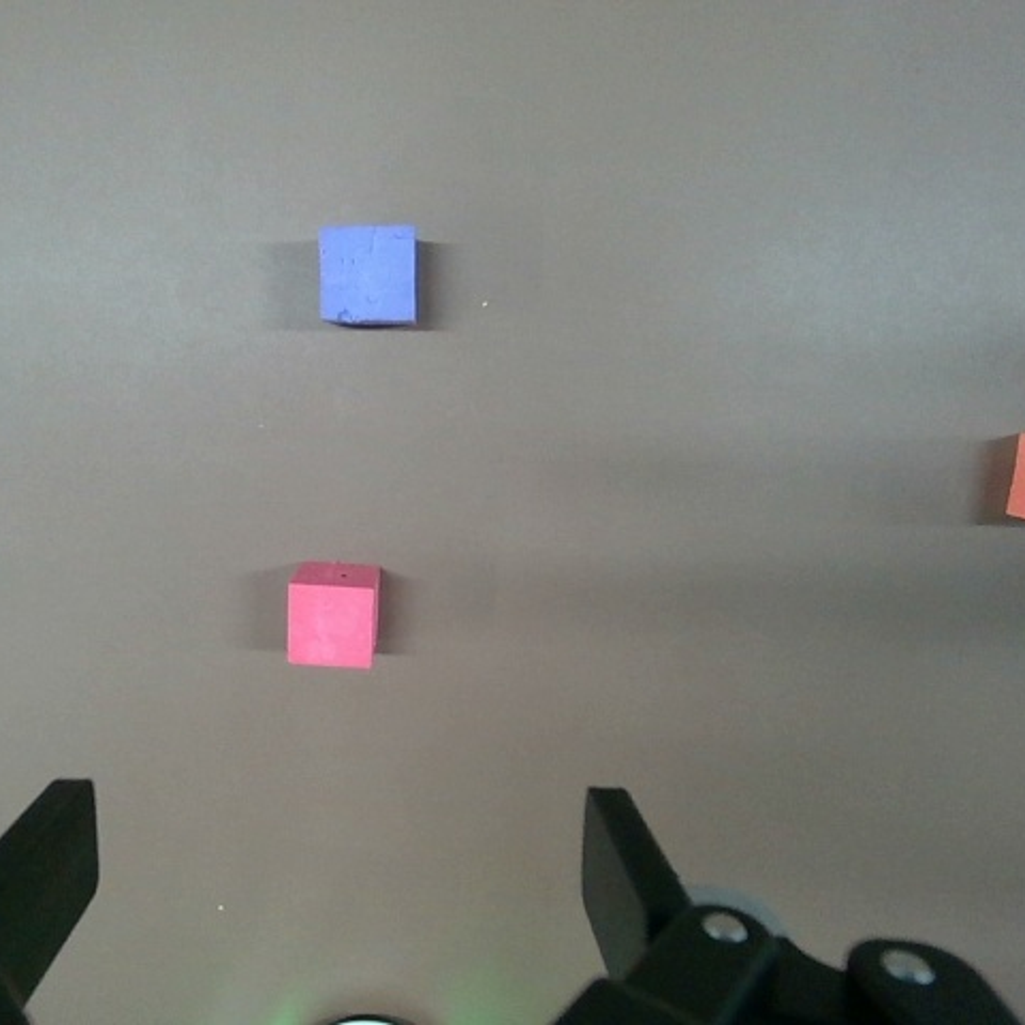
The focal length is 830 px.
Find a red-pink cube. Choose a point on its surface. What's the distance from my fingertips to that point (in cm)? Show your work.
Where the fingertips would meet: at (341, 834), depth ≈ 16.4 cm
Red-pink cube: at (334, 616), depth ≈ 57.7 cm
Ahead = object depth − fingertip depth = 57.7 − 16.4 = 41.3 cm
Right of the fingertips ≈ -3.1 cm
Down from the fingertips ≈ 0.3 cm
Distance = √(ahead² + right² + down²) = √(41.3² + (-3.1)² + 0.3²) = 41.4 cm
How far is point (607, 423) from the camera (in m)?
0.600
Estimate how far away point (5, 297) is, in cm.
59.9
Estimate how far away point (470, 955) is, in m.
0.690
